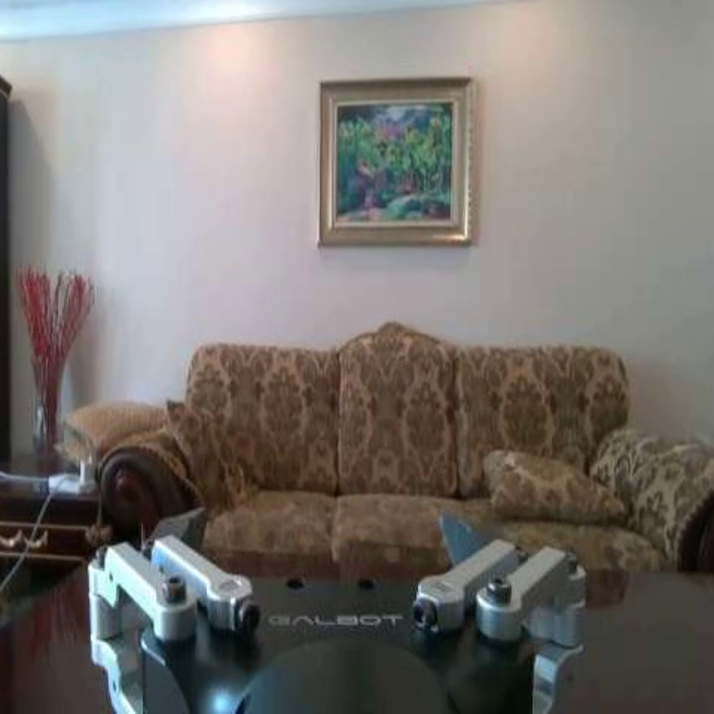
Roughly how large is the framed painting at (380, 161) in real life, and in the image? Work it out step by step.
Real span ≈ 76.3 cm
Edge pixels: (322, 161), (472, 161)
Span in the image = 472 - 322 = 150 px
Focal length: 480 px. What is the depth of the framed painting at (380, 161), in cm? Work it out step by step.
Distance = focal length * real span / span in the image = 480 * 76.3 / 150 = 244.2 cm
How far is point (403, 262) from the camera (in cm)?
251.3
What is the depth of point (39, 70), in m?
2.710
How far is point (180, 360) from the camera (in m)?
2.632
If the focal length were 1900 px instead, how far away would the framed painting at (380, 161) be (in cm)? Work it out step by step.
Distance = focal length * real span / span in the image = 1900 * 76.3 / 150 = 966.5 cm
